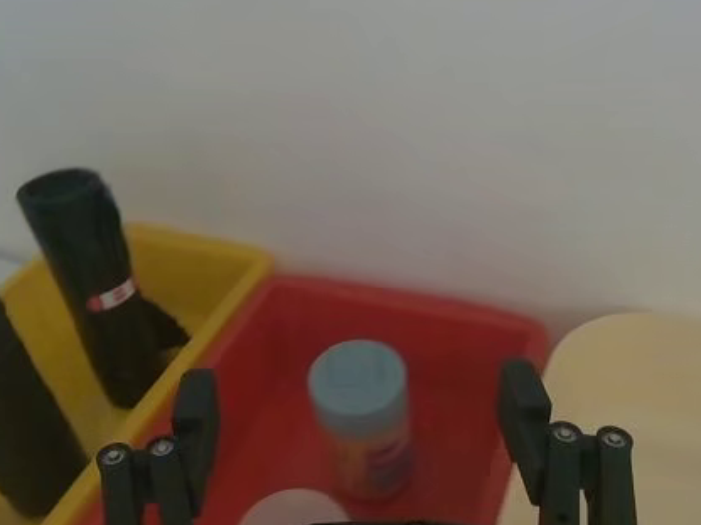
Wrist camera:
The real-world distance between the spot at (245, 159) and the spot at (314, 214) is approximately 6 centimeters.
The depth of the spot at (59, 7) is 40 centimeters.
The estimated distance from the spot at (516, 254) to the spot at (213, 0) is 22 centimeters.
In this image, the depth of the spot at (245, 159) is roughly 42 centimeters.
